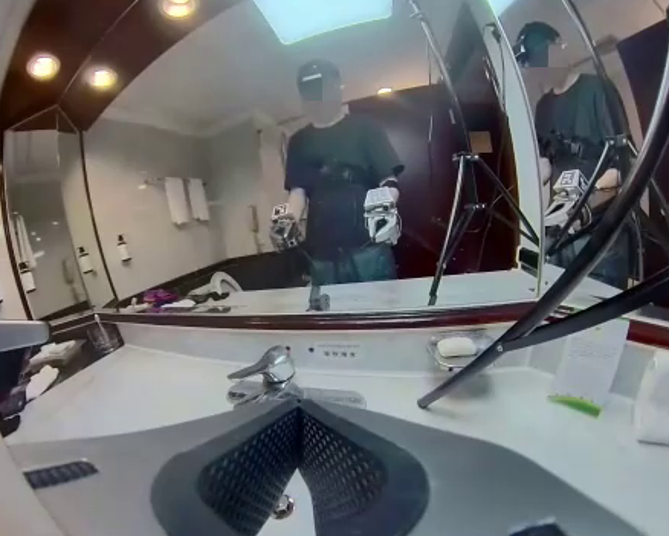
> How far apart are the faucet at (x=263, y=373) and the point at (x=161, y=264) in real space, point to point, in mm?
Approximately 1523 mm.
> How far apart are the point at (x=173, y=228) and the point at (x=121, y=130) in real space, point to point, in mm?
Approximately 805 mm.
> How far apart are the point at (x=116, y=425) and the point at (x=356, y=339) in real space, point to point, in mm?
Approximately 532 mm.
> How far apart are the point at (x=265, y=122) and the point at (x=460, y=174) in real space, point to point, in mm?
Approximately 1804 mm.
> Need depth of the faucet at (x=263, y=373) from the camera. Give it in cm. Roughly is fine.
33 cm, roughly.
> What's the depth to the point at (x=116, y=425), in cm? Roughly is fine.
I'd say 29 cm.
